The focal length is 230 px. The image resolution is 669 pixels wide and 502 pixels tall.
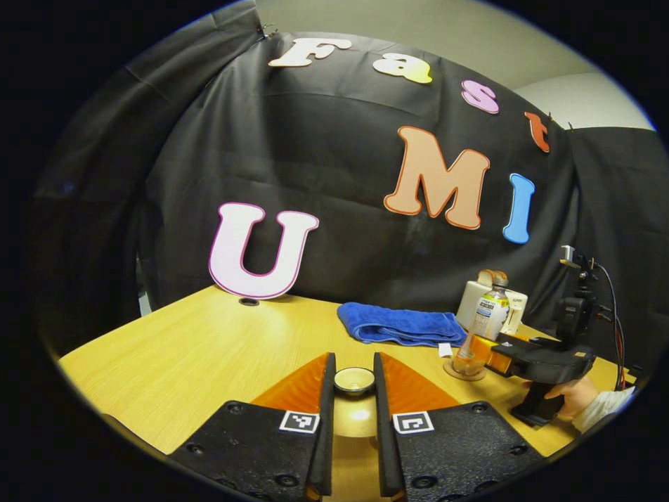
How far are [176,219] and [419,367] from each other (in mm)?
705

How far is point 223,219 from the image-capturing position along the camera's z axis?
0.61m

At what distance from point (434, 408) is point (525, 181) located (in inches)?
35.98

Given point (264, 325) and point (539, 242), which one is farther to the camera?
point (539, 242)

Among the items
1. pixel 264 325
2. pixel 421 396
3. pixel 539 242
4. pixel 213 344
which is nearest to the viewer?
pixel 421 396

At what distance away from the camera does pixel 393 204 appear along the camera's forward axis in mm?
607

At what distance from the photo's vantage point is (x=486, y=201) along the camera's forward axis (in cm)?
60.5

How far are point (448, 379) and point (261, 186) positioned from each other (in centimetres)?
70.8

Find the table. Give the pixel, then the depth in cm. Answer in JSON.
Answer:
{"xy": [202, 350], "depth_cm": 26.6}

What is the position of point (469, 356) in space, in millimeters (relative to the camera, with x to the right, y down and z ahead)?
(216, 196, 281)

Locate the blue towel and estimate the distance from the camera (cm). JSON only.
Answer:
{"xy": [399, 325], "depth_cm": 46.6}

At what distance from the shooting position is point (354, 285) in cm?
66.3

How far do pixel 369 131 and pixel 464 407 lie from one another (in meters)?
0.72

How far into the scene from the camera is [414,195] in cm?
60.0

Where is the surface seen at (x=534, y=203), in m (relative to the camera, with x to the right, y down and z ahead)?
(0.746, -0.213, 0.583)

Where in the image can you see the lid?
(354, 380)

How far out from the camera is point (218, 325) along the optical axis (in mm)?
363

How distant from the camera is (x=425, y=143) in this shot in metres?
0.58

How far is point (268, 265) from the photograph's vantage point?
653 mm

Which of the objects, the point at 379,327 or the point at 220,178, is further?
the point at 220,178
